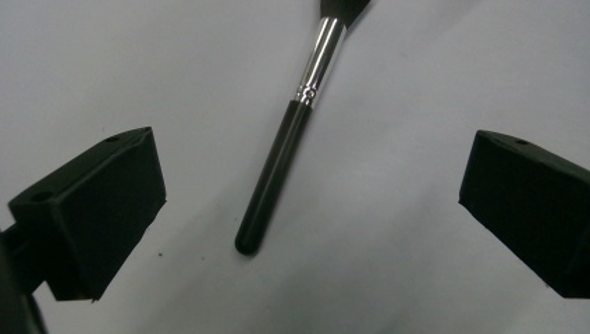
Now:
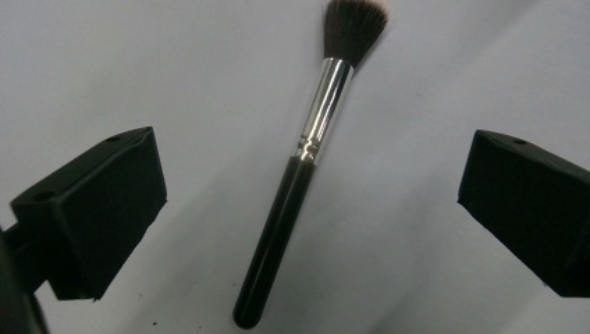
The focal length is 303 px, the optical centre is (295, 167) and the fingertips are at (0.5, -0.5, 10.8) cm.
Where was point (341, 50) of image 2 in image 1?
[336, 10]
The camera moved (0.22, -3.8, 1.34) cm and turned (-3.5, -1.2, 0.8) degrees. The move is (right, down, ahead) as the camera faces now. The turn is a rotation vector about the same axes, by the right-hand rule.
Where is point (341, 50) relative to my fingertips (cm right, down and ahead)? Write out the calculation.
In image 1: (336, 10)
Lens distortion: small
Without the rotation = (336, 10) rotated by (3.5, 1.2, -0.8) degrees = (342, -15)
Parallax in y = -15 - 50 = -65 px
Pixels from centre = -15 - 167 = -182 px
Depth = (focal length * move down - pixels from centre * move ahead) / parallax = (303 * (-3.8) - (-182) * 1.34) / (-65) = (-1151.4 - (-243.88)) / (-65) = -907.52 / (-65) = 14.0 cm
Right of the camera = (x - centre x) * depth / focal length = (341 - 295) * 14.0 / 303 = 2.1 cm
Down from the camera = (y - centre y) * depth / focal length = (50 - 167) * 14.0 / 303 = -5.4 cm
Offset = (right, down, depth) - fingertips = (2.1, -5.4, 14.0) - (0.5, -0.5, 10.8) = (1.6, -4.9, 3.2) cm
Between the fingers? no
